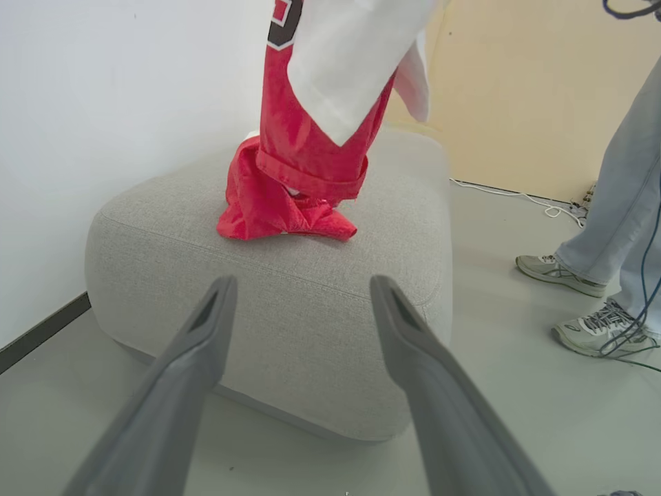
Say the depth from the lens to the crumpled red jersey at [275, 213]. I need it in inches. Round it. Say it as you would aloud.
fifteen inches
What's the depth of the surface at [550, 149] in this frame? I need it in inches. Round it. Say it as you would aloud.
sixty-two inches
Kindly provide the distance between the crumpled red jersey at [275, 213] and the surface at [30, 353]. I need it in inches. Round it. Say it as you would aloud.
twenty-four inches
